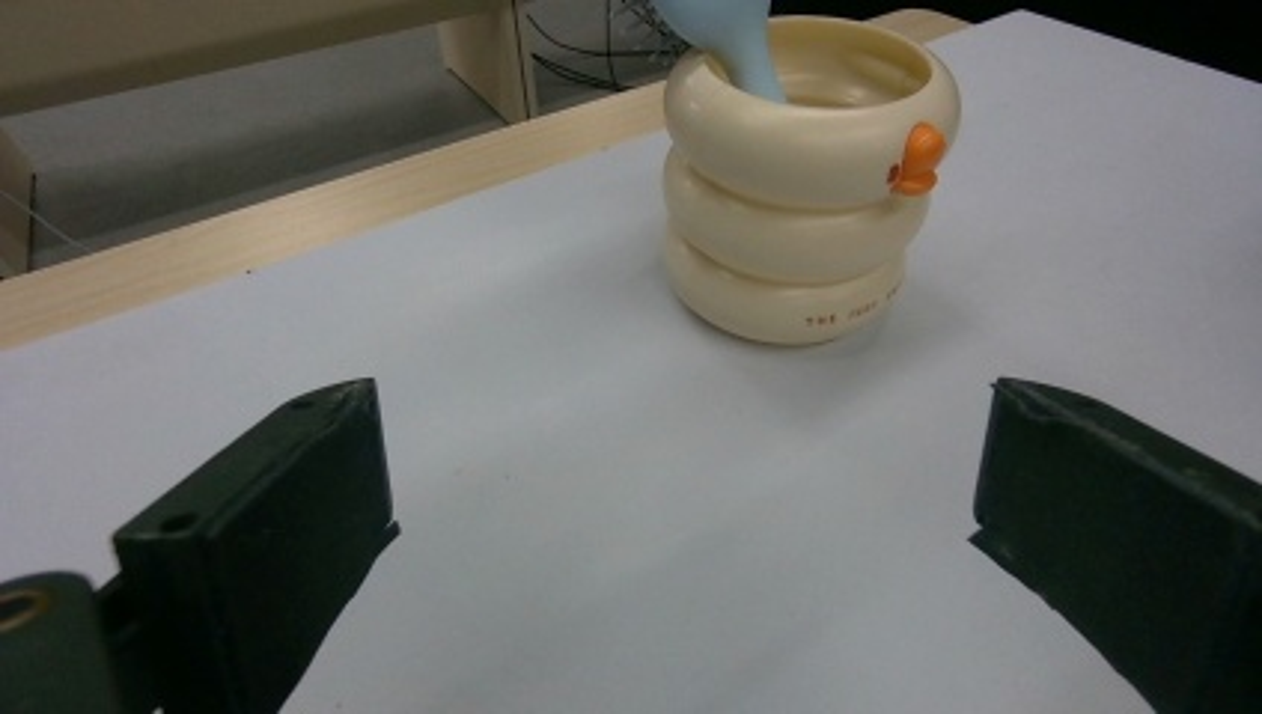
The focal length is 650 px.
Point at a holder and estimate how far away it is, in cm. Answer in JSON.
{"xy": [808, 179], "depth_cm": 20.4}
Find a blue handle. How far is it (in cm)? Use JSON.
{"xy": [736, 46], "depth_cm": 22.8}
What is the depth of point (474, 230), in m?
0.33
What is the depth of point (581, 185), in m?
0.36
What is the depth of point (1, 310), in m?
0.32
